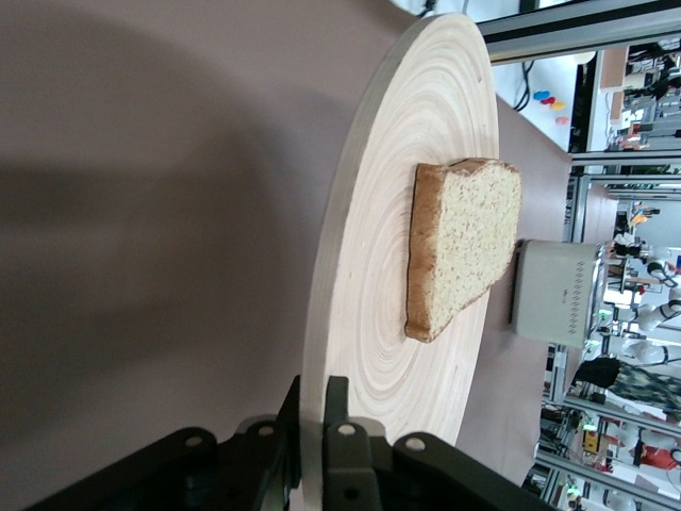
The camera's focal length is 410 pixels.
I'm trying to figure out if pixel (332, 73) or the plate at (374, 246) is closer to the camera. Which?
That's the plate at (374, 246).
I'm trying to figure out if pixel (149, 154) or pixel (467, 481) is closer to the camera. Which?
That's pixel (467, 481).
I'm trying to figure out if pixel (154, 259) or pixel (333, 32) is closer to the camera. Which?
That's pixel (154, 259).
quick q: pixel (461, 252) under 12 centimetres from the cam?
No
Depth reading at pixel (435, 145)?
Roughly 25.4 centimetres from the viewpoint.
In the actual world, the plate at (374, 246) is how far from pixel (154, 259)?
Approximately 14.5 centimetres.
